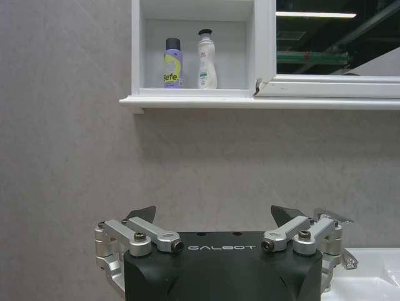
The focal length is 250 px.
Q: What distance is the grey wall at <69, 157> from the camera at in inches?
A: 25.2 inches.
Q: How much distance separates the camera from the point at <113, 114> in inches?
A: 25.4 inches.
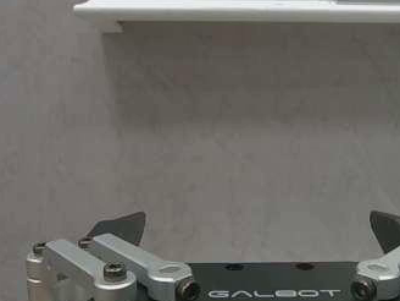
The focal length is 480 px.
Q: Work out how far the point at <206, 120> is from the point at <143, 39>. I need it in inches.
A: 5.5 inches.
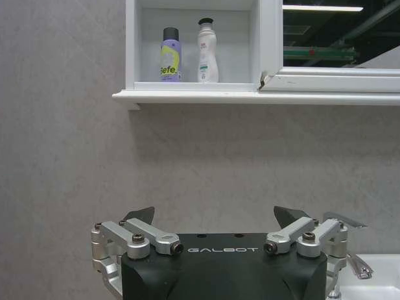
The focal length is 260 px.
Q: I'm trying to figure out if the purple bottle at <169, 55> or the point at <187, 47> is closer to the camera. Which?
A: The purple bottle at <169, 55>.
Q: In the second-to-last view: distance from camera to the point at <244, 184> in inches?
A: 25.9 inches.
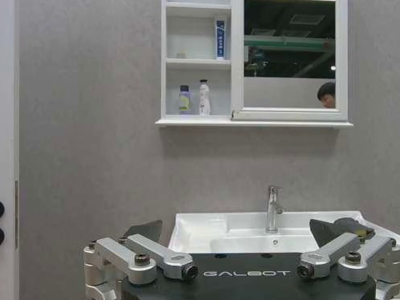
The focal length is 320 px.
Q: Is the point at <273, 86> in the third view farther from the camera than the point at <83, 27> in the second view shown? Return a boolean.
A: False
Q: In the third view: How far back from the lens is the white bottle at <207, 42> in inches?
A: 21.6 inches.
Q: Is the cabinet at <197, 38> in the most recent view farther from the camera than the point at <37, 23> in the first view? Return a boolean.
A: True
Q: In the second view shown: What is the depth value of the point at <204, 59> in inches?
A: 25.3 inches.
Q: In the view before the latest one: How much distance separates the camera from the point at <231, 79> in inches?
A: 22.8 inches.
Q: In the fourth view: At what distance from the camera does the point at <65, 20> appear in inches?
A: 53.0 inches.
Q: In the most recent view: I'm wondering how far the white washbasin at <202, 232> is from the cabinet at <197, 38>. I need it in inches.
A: 32.1 inches.
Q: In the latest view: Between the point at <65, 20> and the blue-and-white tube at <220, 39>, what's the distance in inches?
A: 25.7 inches.
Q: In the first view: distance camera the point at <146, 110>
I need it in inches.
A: 25.4 inches.
